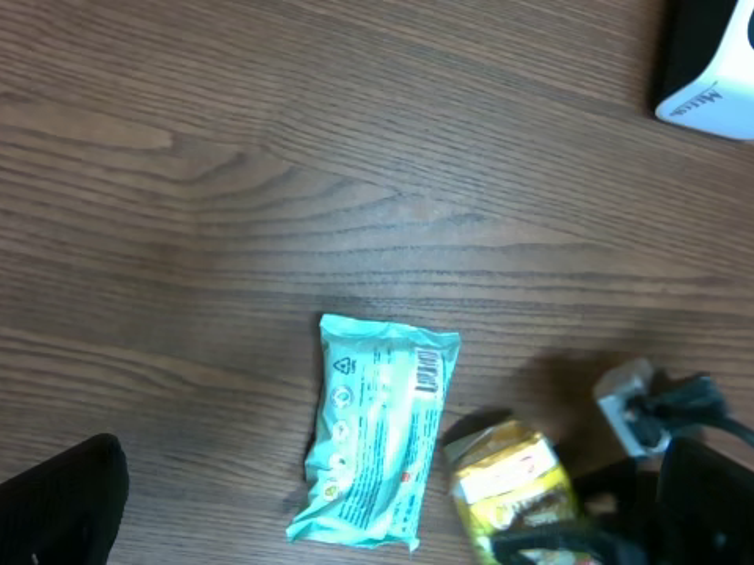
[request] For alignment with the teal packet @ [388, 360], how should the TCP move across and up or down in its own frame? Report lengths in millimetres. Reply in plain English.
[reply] To center the teal packet @ [388, 360] on the tool axis, the gripper moves 2 mm to the right and 92 mm down.
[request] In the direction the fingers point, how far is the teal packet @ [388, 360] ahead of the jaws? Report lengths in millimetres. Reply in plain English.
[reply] Projected onto the approach axis, the distance from the fingertips to the teal packet comes to 168 mm.
